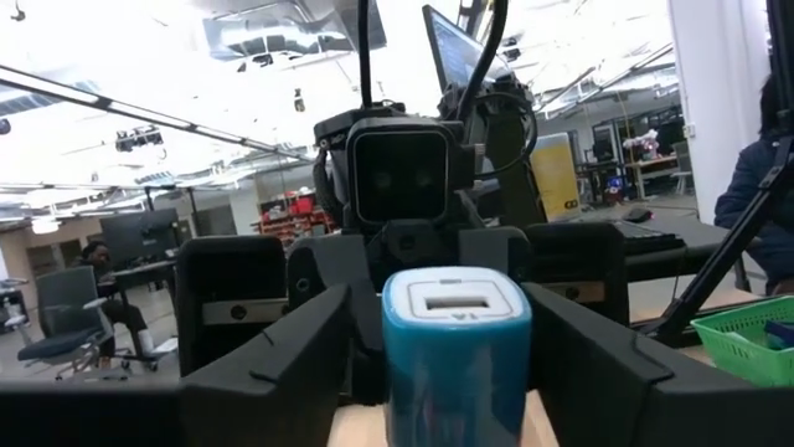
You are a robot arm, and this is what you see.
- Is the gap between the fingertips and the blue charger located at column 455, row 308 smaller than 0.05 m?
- Yes.
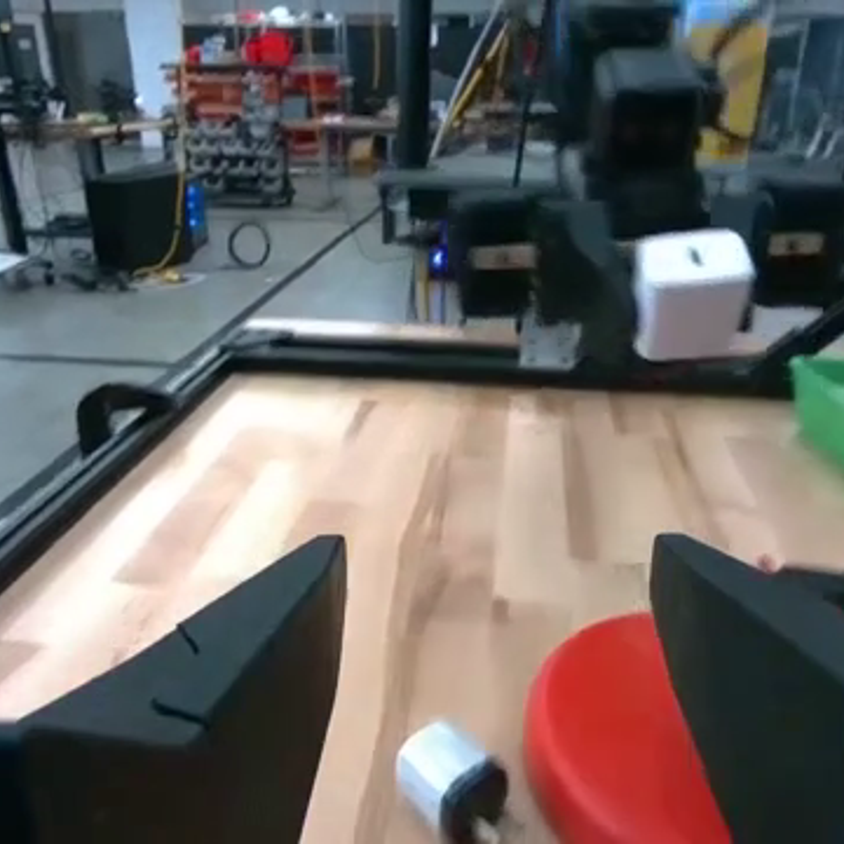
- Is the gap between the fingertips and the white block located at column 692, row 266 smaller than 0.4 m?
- Yes.
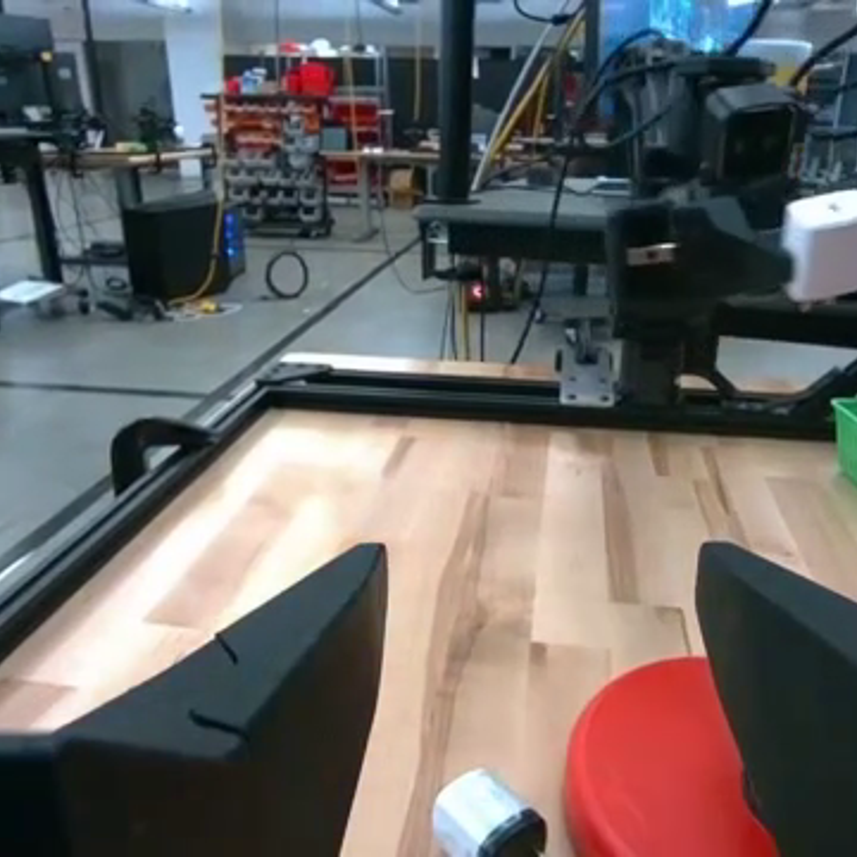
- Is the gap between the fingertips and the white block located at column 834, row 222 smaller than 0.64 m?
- Yes.
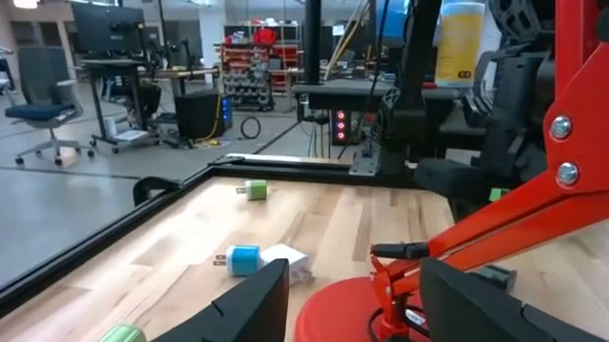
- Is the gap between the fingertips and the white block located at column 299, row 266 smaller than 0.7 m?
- Yes.
